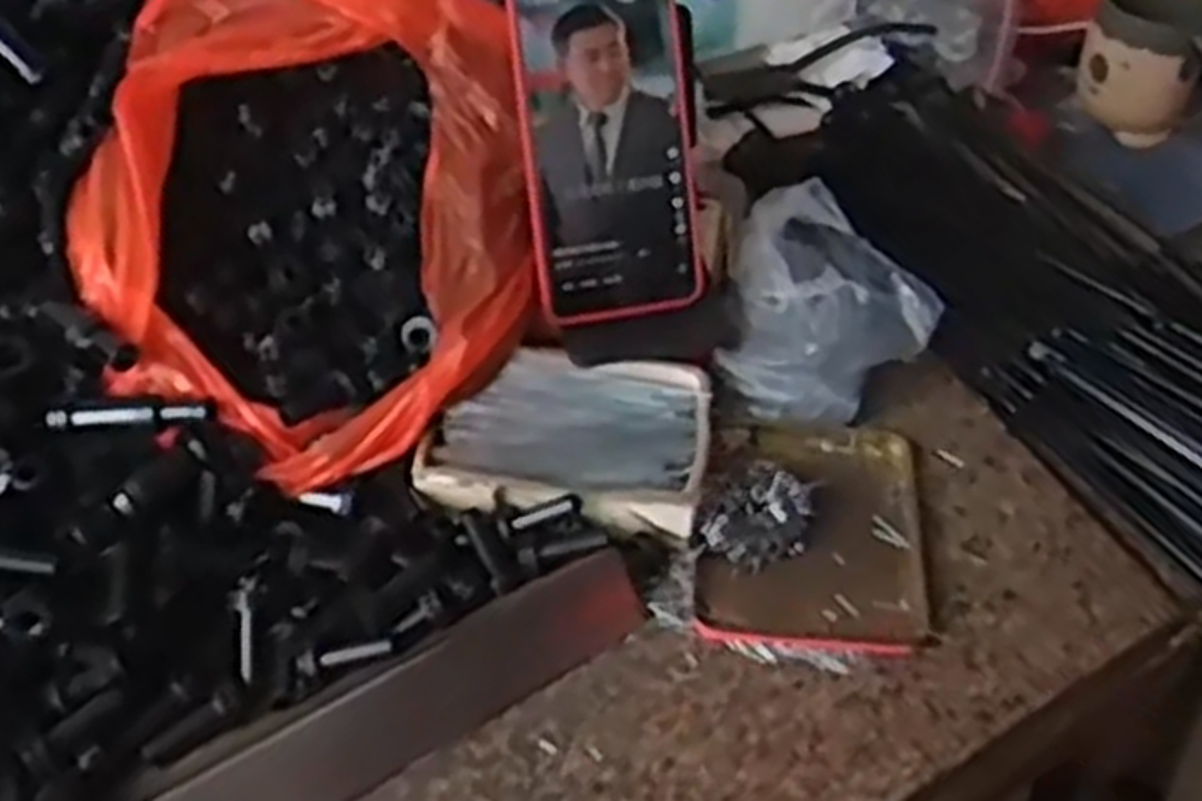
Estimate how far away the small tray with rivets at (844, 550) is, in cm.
59.8
